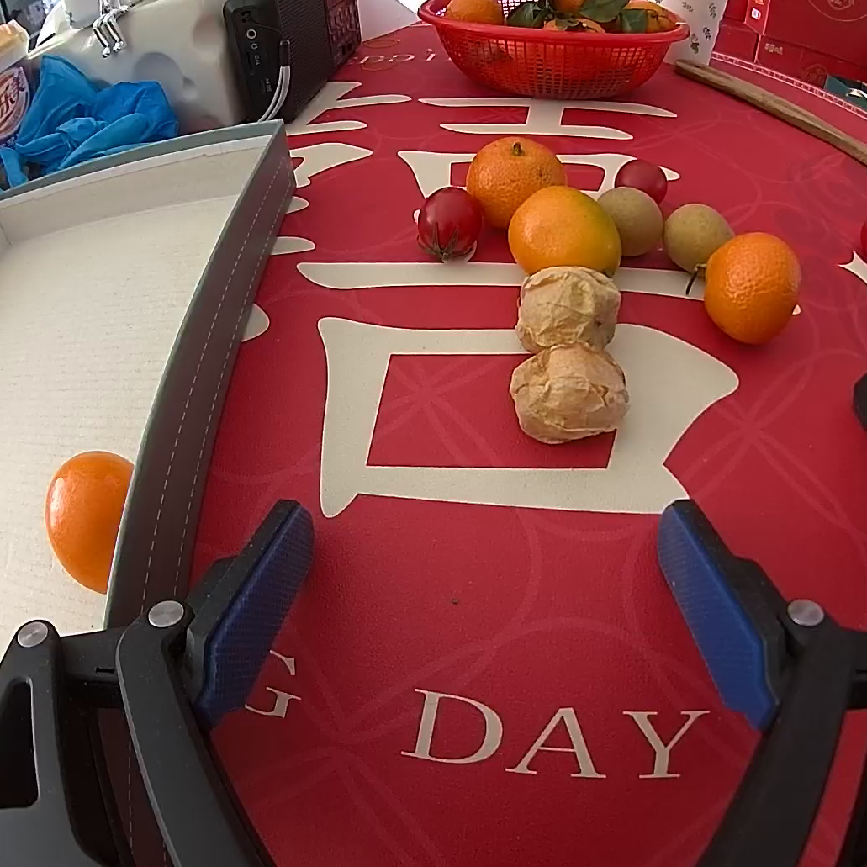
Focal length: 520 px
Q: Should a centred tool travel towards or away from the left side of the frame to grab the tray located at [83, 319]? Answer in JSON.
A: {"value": "towards"}
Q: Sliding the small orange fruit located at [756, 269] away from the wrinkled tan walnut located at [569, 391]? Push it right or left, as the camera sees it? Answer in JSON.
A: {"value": "right"}
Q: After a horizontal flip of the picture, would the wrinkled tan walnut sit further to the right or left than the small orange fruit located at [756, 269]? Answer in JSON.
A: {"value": "right"}
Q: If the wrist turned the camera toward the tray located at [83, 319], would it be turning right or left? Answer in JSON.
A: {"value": "left"}
